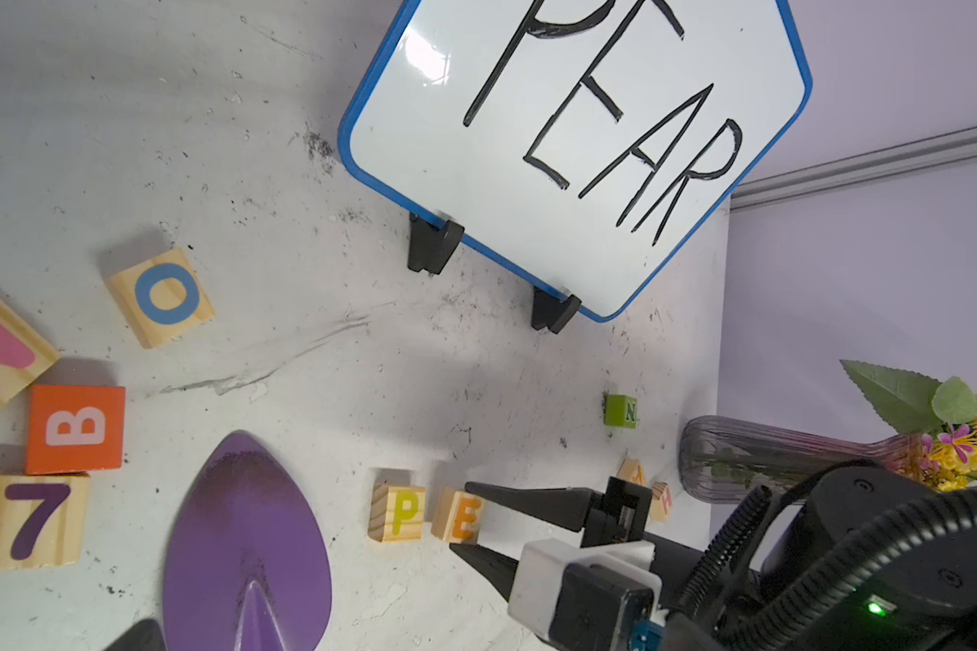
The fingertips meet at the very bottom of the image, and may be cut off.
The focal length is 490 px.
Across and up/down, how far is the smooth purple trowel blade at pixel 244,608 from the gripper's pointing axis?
Left: 7.5 centimeters and down: 9.2 centimeters
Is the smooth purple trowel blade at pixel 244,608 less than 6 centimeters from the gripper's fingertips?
No
